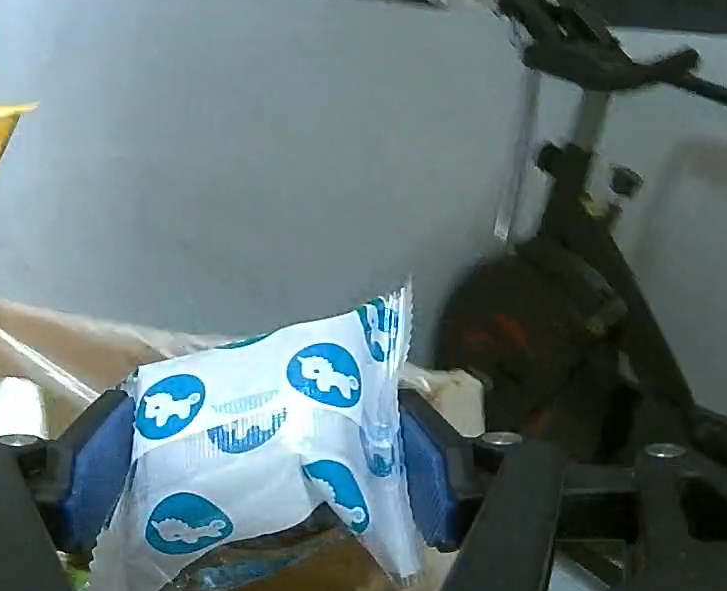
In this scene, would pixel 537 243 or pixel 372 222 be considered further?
pixel 372 222

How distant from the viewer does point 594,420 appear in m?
1.259

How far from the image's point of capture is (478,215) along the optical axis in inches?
65.21

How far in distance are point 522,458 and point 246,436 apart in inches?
1.79

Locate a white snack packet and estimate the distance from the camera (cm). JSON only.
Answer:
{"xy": [264, 443], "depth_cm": 11.7}

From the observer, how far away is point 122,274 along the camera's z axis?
123.4cm

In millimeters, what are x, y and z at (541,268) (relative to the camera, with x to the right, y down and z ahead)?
(318, -44, 1307)

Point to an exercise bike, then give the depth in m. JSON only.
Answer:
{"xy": [621, 282], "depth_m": 1.201}

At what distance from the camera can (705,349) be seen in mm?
1323

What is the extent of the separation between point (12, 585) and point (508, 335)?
1361 mm

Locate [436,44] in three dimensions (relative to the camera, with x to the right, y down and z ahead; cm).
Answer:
(16.2, -52.0, 149.8)

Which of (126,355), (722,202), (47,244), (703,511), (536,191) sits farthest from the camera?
(536,191)

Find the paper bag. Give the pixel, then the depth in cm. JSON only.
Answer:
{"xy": [25, 364], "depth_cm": 34.7}

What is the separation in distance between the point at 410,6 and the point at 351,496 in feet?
4.830

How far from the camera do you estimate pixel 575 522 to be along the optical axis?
0.090m

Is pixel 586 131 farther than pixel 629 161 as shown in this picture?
No

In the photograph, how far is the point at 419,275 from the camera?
160.3 cm

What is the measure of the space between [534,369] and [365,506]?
1249 mm

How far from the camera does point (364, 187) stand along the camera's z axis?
58.05 inches

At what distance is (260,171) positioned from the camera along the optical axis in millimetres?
1339
